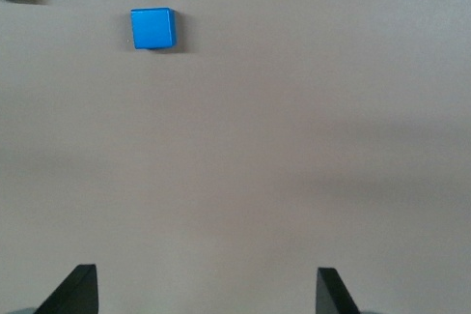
### What distance lies between the blue cube at (152,24) and the tips of the gripper in cm? No need to be exact.
39 cm away.

